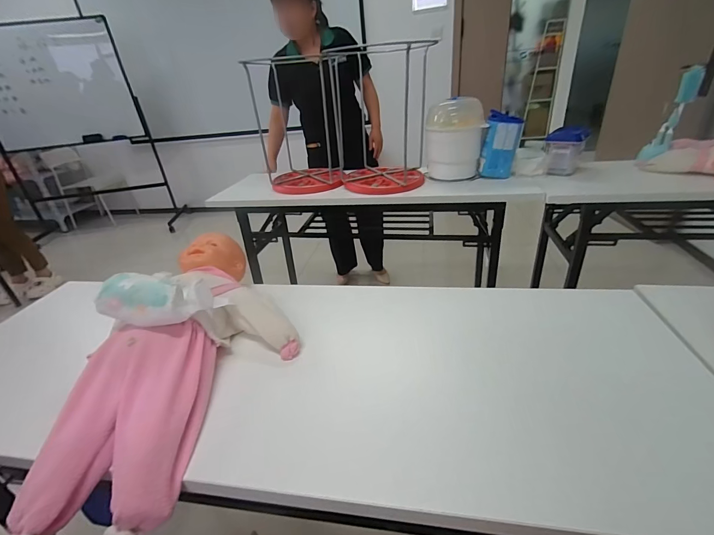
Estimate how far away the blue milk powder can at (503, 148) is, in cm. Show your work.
Endpoints: (507, 112), (494, 179)
Real size ~ 25.4 cm
Size in pixels = sqrt((507 - 494)**2 + (179 - 112)**2) = 68 px
Focal length ~ 350 px
Distance = focal length * real size / size in pixels = 350 * 25.4 / 68 = 130.7 cm
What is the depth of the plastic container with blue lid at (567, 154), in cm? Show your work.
Endpoints: (567, 126), (567, 175)
Real size ~ 19.0 cm
Size in pixels = 175 - 126 = 49 px
Distance = focal length * real size / size in pixels = 350 * 19.0 / 49 = 135.7 cm
